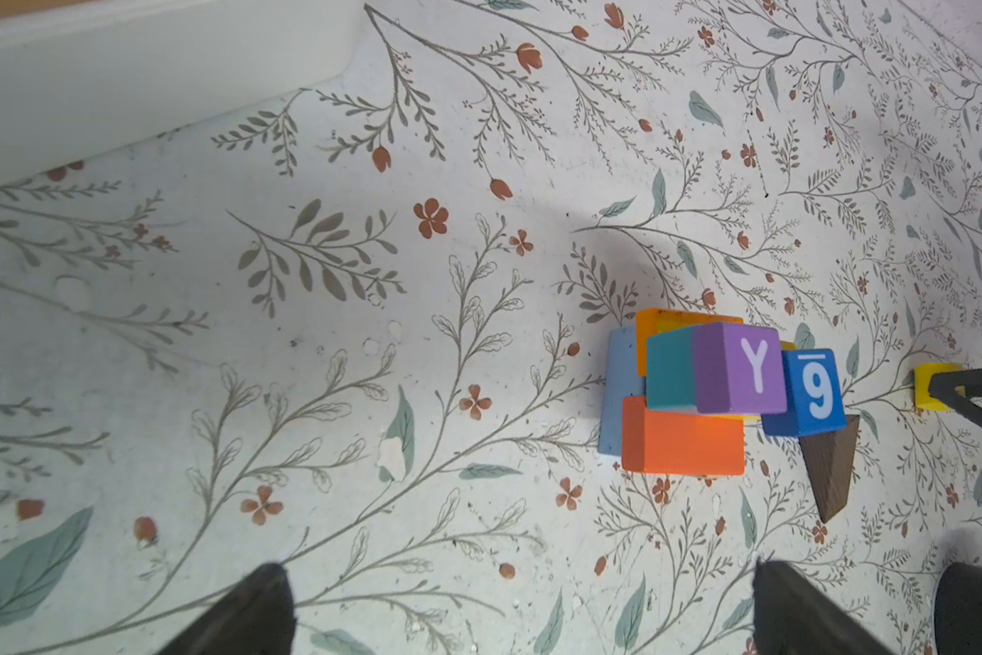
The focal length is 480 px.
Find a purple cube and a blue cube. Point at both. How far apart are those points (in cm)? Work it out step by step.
Purple cube: at (736, 352), depth ~ 16.7 cm
Blue cube: at (812, 414), depth ~ 17.9 cm
Offset in the image plane ~ 4.1 cm
Depth offset = 17.9 - 16.7 = 1.2 cm
Distance = sqrt(offset in the image plane**2 + depth offset**2) = sqrt(4.1**2 + 1.2**2) = 4.3 cm
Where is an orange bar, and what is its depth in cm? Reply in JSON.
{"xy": [670, 444], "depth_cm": 20.3}
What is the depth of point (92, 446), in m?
0.151
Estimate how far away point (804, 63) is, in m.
0.383
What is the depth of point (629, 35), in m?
0.293
